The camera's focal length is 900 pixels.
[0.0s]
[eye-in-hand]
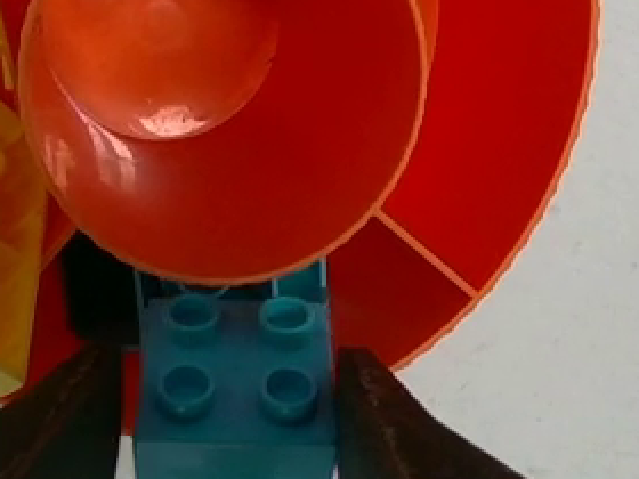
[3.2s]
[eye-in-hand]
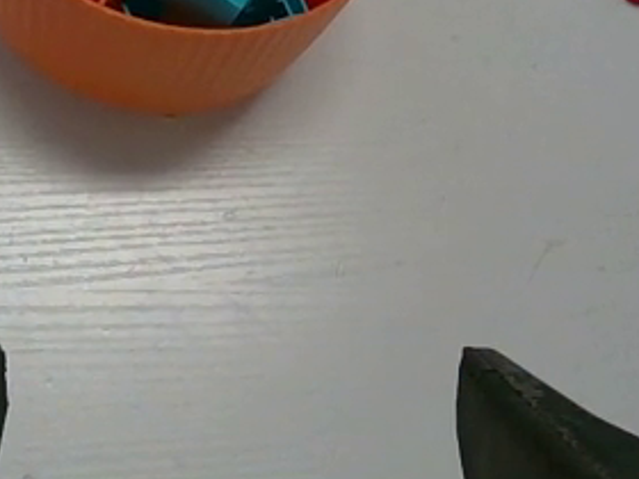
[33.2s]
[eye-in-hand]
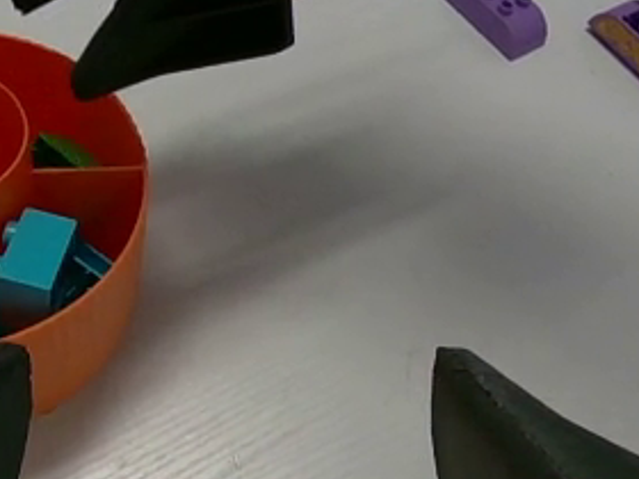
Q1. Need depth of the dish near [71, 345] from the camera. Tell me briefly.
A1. About 33.1 centimetres from the camera.

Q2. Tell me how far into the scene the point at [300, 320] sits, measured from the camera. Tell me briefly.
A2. Roughly 42.8 centimetres.

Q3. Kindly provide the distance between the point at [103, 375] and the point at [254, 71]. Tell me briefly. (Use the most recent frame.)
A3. Somewhere around 20.6 centimetres.

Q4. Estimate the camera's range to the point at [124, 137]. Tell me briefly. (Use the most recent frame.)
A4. 35.9 centimetres from the camera.

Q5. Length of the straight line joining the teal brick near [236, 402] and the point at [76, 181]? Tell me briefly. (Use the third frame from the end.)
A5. Around 4.4 centimetres, point to point.

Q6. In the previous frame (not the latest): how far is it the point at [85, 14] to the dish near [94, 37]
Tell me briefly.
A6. 1.1 centimetres or so.

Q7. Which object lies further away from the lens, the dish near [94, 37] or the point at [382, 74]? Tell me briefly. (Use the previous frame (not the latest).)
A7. The point at [382, 74] sits farther back.

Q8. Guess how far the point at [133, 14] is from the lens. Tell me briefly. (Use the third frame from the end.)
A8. I'd say 21.0 centimetres.

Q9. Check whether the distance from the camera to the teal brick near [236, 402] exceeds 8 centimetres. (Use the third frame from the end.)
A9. Yes

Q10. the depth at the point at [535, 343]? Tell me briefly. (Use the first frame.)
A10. It's 31.1 centimetres away.

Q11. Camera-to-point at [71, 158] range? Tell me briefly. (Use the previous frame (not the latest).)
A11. Somewhere near 33.5 centimetres.

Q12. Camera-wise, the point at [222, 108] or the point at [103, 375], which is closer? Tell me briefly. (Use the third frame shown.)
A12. Closer: the point at [103, 375]

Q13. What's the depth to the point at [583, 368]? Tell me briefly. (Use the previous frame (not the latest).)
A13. 39.3 centimetres.

